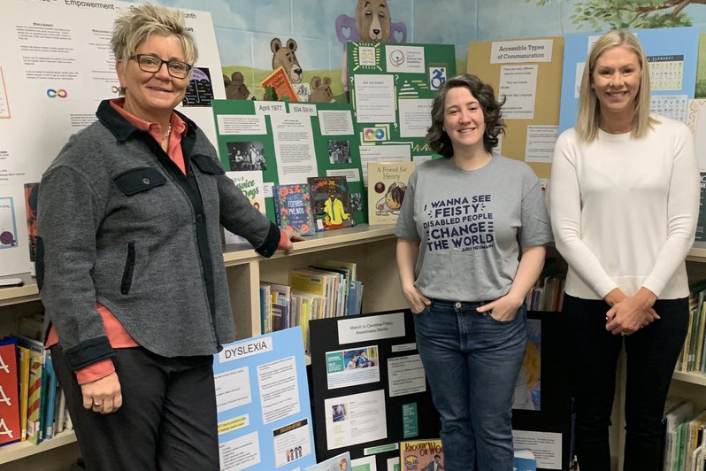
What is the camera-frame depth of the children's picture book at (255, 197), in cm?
264.1
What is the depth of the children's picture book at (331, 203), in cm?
289.5
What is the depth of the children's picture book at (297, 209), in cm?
274.8
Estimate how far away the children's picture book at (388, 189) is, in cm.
302.9
